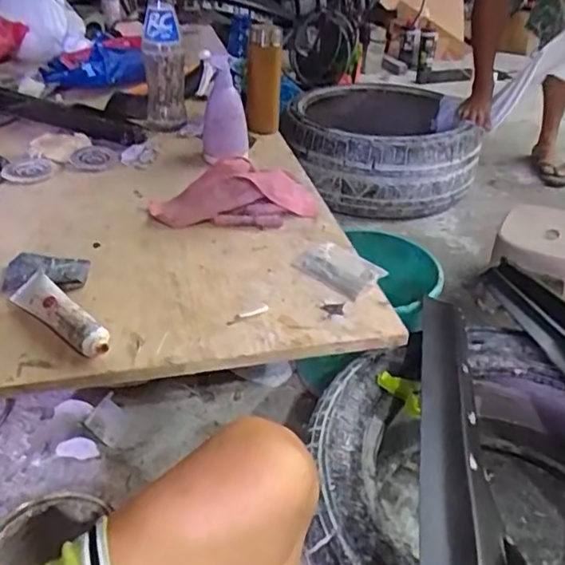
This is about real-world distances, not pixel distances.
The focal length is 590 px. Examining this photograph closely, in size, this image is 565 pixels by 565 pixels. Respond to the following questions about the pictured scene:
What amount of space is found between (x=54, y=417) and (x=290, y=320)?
584 millimetres

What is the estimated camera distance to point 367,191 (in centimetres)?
171.5

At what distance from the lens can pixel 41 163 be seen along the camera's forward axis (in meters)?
1.060

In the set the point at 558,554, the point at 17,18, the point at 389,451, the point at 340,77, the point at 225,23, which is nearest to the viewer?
the point at 558,554

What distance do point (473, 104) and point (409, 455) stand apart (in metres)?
1.229

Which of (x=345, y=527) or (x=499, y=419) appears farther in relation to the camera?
(x=499, y=419)

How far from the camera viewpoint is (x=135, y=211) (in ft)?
3.095

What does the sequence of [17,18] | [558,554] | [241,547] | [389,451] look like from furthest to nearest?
[17,18] → [389,451] → [558,554] → [241,547]

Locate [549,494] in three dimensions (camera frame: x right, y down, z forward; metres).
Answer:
(0.452, 0.358, 0.991)

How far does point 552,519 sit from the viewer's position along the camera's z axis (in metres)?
0.935

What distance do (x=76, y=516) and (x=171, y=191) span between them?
1.735 ft

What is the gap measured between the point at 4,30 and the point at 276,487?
5.085 ft

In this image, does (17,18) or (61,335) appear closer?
(61,335)

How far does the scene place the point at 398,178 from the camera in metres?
1.670

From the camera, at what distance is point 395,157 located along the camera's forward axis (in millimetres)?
1638

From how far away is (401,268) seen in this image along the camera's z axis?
1126 mm

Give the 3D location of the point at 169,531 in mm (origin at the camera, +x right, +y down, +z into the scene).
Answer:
(-85, 188, 442)

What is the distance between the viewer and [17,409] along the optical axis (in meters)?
1.106

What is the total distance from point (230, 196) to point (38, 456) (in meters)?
0.556

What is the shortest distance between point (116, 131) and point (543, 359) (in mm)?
872

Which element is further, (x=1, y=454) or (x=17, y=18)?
(x=17, y=18)

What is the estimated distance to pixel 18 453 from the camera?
1.020 meters

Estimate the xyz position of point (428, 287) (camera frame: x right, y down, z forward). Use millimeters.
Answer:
(268, 9, 1070)
